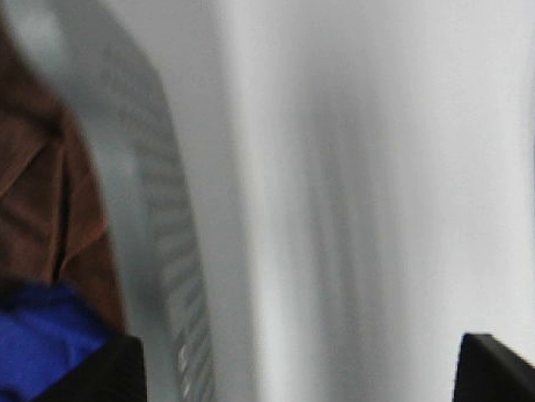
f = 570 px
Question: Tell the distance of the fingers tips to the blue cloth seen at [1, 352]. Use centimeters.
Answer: About 16.5 cm straight-line.

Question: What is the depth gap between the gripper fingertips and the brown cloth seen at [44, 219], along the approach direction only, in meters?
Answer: Looks like 0.139 m.

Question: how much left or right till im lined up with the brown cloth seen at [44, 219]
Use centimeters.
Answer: My estimate is 11.1 cm to the left.

